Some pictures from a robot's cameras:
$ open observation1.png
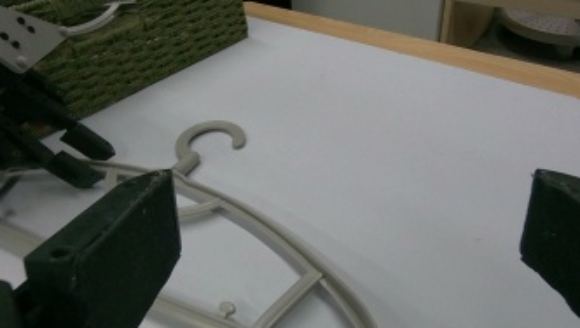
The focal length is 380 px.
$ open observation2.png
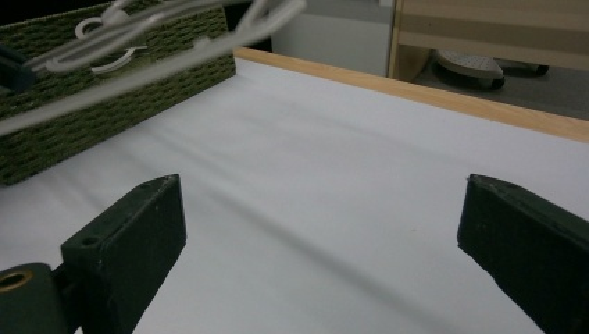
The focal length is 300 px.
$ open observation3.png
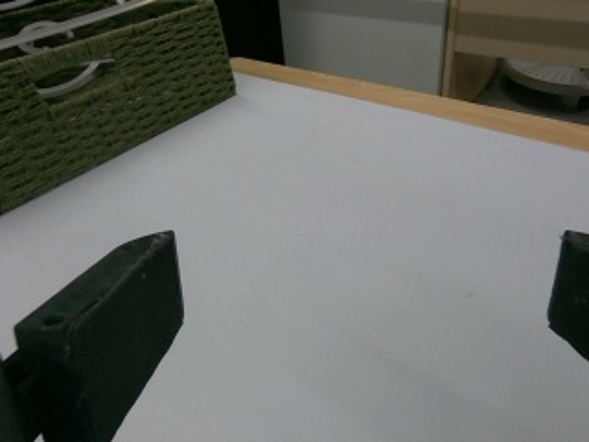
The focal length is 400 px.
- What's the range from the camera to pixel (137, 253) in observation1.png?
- The camera is 75 mm from pixel (137, 253) in observation1.png.
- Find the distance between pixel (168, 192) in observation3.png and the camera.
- Maybe 401 mm.
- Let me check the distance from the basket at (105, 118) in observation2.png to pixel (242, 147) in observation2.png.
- About 198 mm, straight-line.
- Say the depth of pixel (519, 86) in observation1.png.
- Its depth is about 381 mm.
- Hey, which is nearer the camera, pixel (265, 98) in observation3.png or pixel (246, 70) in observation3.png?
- Pixel (265, 98) in observation3.png is in front.
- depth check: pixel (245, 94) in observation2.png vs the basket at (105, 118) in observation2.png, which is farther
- Pixel (245, 94) in observation2.png.
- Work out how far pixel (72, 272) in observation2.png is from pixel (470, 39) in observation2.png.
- 1495 mm
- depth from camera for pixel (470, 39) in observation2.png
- Maybe 1226 mm.
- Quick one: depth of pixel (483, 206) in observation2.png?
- Pixel (483, 206) in observation2.png sits about 83 mm away.
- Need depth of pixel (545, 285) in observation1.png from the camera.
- 218 mm or so.
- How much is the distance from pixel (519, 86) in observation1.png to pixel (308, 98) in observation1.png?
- They're about 223 mm apart.
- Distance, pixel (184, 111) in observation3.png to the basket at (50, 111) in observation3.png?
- I get 148 mm.
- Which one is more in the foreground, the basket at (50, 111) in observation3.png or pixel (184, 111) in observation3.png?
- That would be the basket at (50, 111) in observation3.png.
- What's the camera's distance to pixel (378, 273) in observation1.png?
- I'd estimate 240 mm.
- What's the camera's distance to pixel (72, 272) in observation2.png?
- 61 mm.
